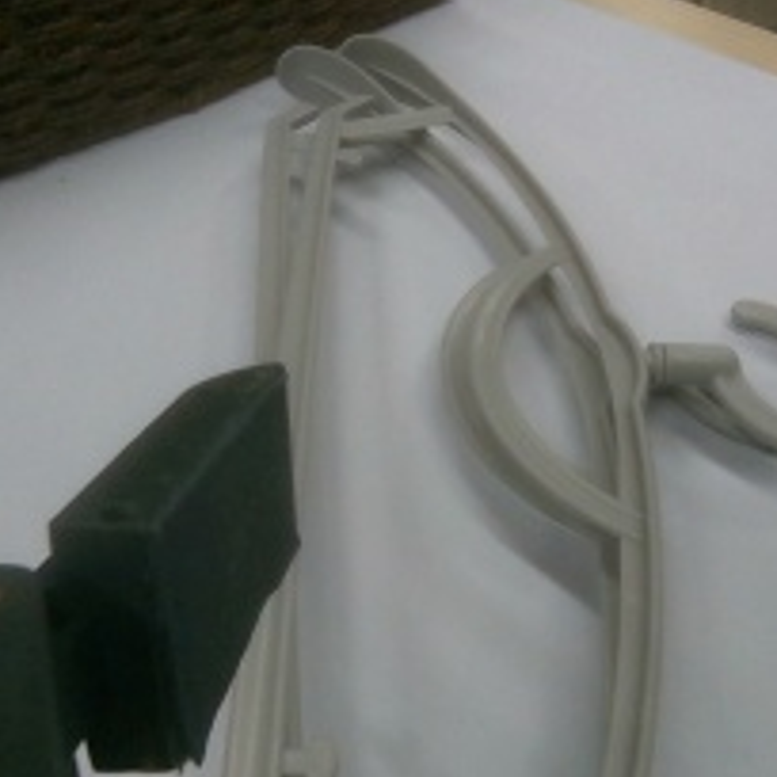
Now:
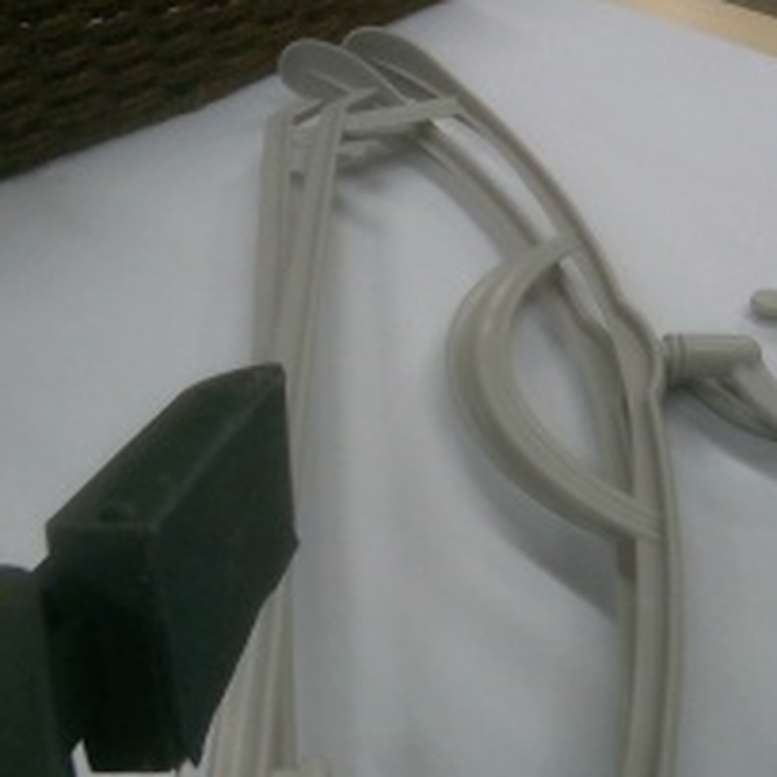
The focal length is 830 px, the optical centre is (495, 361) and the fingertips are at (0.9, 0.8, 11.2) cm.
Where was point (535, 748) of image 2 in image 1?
[524, 733]
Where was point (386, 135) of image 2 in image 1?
[382, 141]
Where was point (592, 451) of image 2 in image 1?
[579, 454]
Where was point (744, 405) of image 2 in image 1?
[723, 412]
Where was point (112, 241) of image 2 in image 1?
[114, 242]
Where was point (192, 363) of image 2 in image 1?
[194, 364]
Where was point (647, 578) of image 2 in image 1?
[629, 576]
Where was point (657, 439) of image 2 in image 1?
[640, 444]
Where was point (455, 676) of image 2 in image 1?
[449, 665]
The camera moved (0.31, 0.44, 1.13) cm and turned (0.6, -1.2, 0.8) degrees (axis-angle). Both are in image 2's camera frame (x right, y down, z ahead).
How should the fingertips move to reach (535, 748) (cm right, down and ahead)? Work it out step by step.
Match in image 1: (524, 733)
Lens distortion: small
With the camera's turn undone = (524, 733) rotated by (-0.6, 1.2, -0.8) degrees = (547, 743)
Parallax in x = 547 - 535 = 12 px
Pixels from centre = 547 - 495 = 52 px
Depth = (focal length * move right - pixels from centre * move ahead) / parallax = (830 * 0.31 - 52 * 1.13) / 12 = (257.3 - 58.76) / 12 = 198.54 / 12 = 16.5 cm
Right of the camera = (x - centre x) * depth / focal length = (535 - 495) * 16.5 / 830 = 0.8 cm
Down from the camera = (y - centre y) * depth / focal length = (748 - 361) * 16.5 / 830 = 7.7 cm
From the fingertips = (right, down, depth) - fingertips = (0.8, 7.7, 16.5) - (0.9, 0.8, 11.2) = (-0.1, 6.9, 5.3) cm
Between the fingers? no
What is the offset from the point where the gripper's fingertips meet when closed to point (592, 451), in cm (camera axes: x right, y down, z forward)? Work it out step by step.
Match in image 1: (579, 454)
Lens distortion: small
With the camera's turn undone = (579, 454) rotated by (-0.6, 1.2, -0.8) degrees = (598, 462)
Parallax in y = 462 - 451 = 11 px
Pixels from centre = 462 - 361 = 101 px
Depth = (focal length * move down - pixels from centre * move ahead) / parallax = (830 * 0.44 - 101 * 1.13) / 11 = (365.2 - 114.13) / 11 = 251.07 / 11 = 22.8 cm
Right of the camera = (x - centre x) * depth / focal length = (592 - 495) * 22.8 / 830 = 2.7 cm
Down from the camera = (y - centre y) * depth / focal length = (451 - 361) * 22.8 / 830 = 2.5 cm
From the fingertips = (right, down, depth) - fingertips = (2.7, 2.5, 22.8) - (0.9, 0.8, 11.2) = (1.8, 1.7, 11.6) cm
Between the fingers? no
